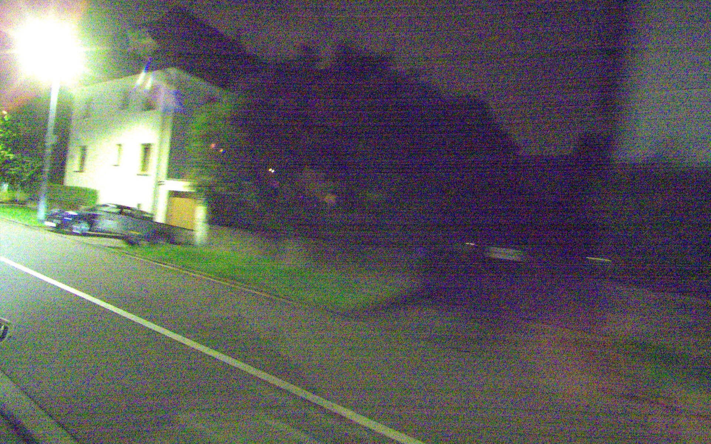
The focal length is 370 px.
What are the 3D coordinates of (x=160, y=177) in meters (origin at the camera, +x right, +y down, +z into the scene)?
(-8.82, -2.34, 16.39)

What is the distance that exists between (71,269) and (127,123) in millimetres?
14140

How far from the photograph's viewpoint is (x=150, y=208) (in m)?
16.7

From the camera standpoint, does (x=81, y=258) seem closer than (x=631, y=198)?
No

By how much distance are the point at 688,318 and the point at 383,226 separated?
544 cm

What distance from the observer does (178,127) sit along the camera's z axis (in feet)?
54.4

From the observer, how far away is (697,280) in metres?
5.53

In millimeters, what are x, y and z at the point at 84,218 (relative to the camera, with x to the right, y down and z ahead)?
(-9413, -446, 12596)

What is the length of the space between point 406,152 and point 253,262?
4.73 m

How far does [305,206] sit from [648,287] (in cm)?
708

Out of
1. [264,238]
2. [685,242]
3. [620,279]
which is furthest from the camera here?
[264,238]

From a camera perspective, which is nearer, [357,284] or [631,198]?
[631,198]

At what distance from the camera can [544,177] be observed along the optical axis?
5009 cm

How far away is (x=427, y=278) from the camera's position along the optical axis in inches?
319

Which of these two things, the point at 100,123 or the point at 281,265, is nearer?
the point at 281,265

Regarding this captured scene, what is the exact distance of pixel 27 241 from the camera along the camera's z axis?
9246mm

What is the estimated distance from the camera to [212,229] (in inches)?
451

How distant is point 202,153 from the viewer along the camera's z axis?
10.3m

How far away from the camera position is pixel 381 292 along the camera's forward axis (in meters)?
7.27

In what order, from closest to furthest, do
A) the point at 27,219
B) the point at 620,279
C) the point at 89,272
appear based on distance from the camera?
the point at 620,279 → the point at 89,272 → the point at 27,219

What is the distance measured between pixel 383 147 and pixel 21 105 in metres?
36.1

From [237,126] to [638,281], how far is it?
9520mm

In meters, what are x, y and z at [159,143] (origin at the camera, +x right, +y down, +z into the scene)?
(-9.00, -3.87, 16.61)
